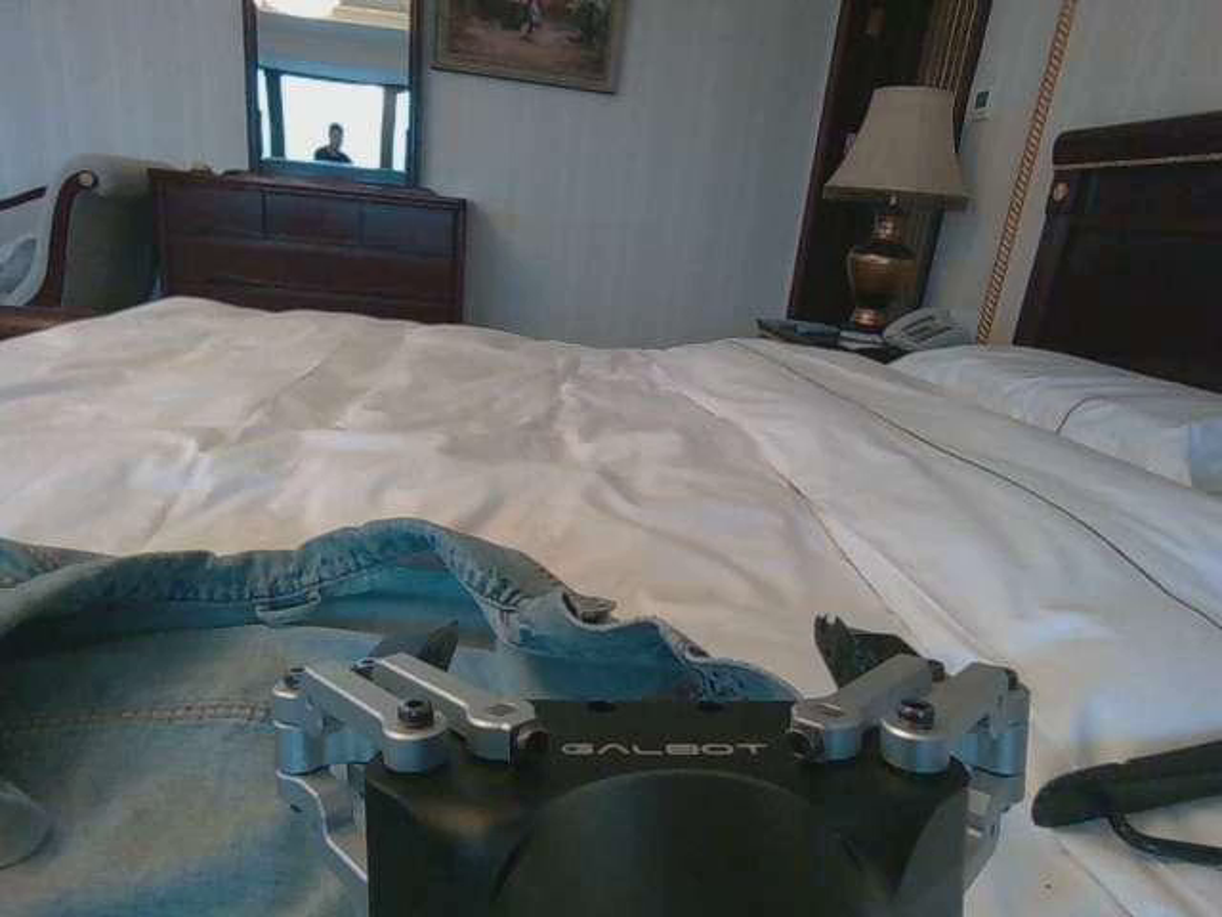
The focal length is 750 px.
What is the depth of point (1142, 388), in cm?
136.8
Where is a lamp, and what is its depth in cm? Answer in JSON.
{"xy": [902, 163], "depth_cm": 215.5}
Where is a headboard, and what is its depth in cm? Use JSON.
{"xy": [1127, 276], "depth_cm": 166.1}
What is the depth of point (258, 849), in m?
0.321
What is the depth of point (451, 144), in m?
3.286
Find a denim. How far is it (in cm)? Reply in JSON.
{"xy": [142, 807], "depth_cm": 33.7}
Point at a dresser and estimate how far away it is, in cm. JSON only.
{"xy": [273, 243], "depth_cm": 287.5}
